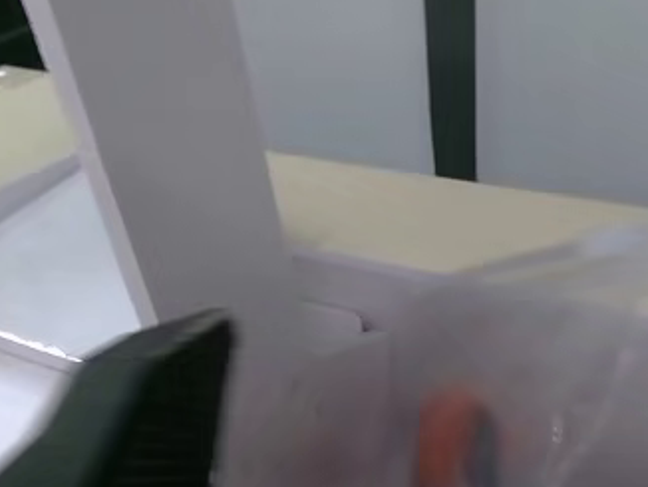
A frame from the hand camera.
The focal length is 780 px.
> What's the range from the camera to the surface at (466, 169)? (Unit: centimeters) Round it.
74 cm
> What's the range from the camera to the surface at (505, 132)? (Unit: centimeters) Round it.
71 cm
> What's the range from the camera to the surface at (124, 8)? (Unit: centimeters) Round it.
11 cm
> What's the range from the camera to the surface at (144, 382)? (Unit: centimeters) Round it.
8 cm
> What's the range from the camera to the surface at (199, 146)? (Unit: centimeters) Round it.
13 cm
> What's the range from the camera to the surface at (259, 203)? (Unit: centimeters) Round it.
14 cm
